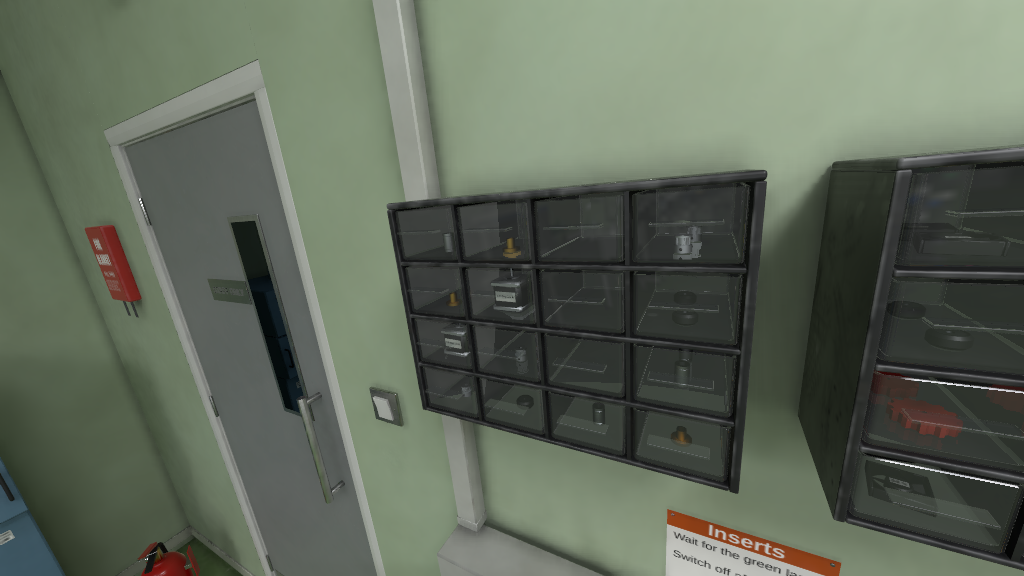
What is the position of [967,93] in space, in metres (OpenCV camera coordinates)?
(0.399, -0.170, 0.317)

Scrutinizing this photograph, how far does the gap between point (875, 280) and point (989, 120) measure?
21.7 cm

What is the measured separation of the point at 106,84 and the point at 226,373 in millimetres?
937

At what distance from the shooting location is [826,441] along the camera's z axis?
1.124 ft

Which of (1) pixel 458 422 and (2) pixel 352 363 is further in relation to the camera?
(2) pixel 352 363

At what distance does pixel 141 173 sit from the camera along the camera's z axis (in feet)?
3.763

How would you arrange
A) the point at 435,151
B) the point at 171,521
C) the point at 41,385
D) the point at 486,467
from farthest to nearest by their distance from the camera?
the point at 171,521 > the point at 41,385 > the point at 486,467 > the point at 435,151

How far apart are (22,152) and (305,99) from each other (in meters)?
1.823

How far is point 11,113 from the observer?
1.469m

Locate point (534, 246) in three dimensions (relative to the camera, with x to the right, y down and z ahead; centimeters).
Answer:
(2.4, -4.4, 38.1)

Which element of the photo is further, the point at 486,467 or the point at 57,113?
the point at 57,113

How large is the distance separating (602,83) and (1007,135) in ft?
1.198

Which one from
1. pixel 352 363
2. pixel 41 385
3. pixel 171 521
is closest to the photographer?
pixel 352 363

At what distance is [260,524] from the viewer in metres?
1.542

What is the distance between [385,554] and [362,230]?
0.956 m

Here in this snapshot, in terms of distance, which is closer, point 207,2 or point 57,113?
point 207,2

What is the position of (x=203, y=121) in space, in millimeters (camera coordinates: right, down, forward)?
(-772, -417, 906)

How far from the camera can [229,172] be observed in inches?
36.01

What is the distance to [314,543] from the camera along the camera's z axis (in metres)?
1.324

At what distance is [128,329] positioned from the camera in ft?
5.229

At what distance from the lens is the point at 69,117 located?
1.250 m

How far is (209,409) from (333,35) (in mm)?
1478

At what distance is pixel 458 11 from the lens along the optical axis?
50.9 cm
